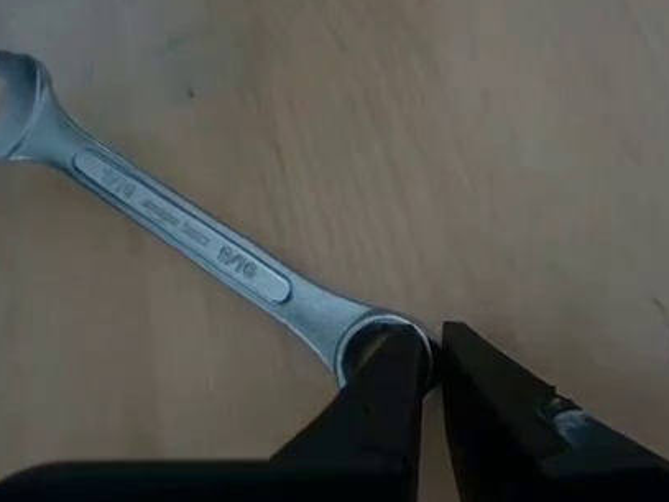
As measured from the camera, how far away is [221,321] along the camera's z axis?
0.130m

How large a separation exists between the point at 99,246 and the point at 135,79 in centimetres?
4.9

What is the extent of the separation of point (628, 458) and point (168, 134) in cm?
13.3

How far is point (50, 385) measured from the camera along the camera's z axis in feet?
0.473

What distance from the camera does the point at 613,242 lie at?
0.341 feet

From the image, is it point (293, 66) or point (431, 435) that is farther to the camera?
point (293, 66)

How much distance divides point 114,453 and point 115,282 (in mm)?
43

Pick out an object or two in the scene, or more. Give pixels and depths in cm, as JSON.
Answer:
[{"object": "silver wrench", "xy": [178, 237], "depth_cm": 13.3}]

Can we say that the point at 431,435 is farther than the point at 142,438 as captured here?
No

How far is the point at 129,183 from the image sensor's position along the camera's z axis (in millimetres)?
140

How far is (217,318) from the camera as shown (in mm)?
130

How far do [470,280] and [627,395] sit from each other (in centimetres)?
3.8

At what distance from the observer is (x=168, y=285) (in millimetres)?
137

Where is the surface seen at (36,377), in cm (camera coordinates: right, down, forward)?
(-7.8, 3.4, 14.6)

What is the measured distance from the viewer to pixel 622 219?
0.104m

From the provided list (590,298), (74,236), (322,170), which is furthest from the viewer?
(74,236)

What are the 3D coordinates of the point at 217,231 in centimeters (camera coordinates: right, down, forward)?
(-2.8, -0.5, 13.1)

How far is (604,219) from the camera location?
105 mm
